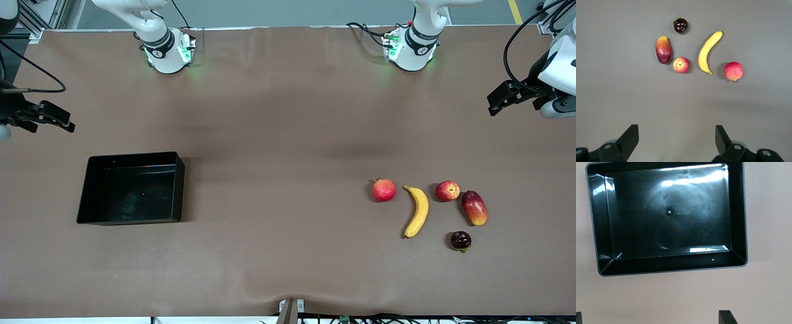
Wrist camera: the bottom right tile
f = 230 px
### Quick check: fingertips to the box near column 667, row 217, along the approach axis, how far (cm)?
about 42.5 cm

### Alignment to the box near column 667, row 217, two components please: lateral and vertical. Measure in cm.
right 1.9 cm, then up 4.4 cm

